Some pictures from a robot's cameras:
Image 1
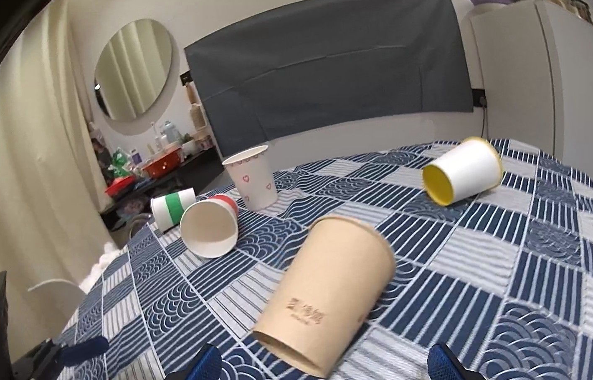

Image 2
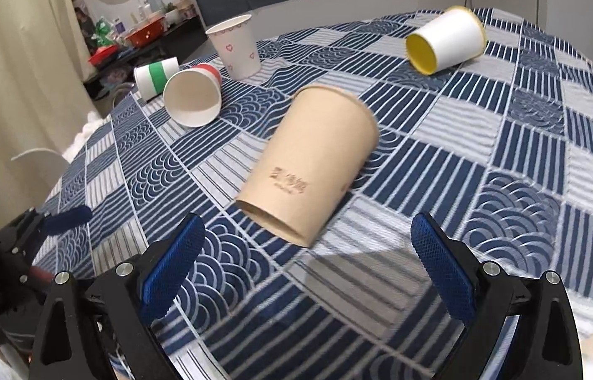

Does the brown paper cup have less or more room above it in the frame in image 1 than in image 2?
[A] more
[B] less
A

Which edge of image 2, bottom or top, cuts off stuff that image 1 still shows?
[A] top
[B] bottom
A

